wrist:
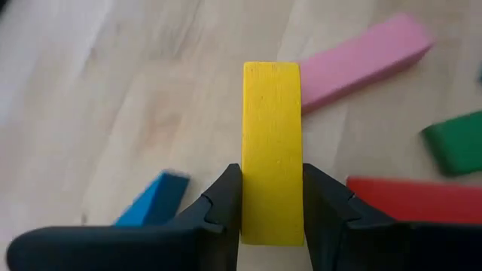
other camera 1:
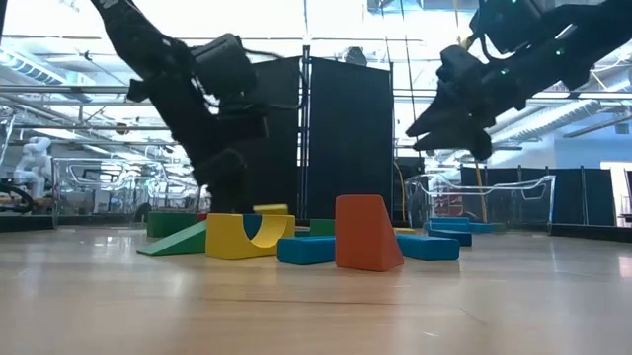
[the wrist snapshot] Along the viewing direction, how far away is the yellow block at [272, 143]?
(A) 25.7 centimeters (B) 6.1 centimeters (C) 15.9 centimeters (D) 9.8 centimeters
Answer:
(D) 9.8 centimeters
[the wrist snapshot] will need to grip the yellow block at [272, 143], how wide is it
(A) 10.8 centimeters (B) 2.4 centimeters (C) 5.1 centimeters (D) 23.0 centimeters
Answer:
(B) 2.4 centimeters
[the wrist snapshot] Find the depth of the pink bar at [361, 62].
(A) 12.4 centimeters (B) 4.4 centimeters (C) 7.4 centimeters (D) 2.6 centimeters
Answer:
(A) 12.4 centimeters
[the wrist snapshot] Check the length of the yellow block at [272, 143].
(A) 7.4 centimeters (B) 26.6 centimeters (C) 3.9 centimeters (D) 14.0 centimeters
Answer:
(A) 7.4 centimeters
